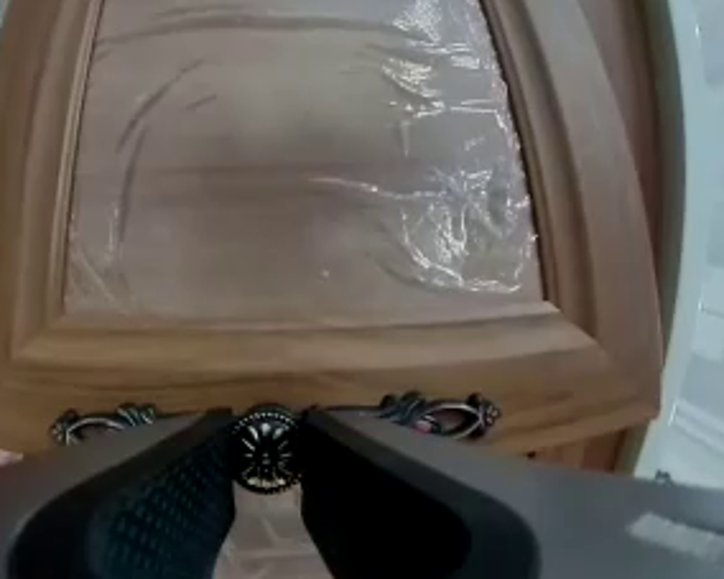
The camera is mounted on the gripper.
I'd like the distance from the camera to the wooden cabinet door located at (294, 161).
Roughly 5.1 in
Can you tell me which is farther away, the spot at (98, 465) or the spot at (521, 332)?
The spot at (521, 332)
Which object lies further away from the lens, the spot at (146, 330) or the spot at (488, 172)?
The spot at (488, 172)
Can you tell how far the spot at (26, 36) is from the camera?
Roughly 4.0 in
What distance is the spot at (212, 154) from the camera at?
Roughly 4.9 in
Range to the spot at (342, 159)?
Roughly 5.3 in
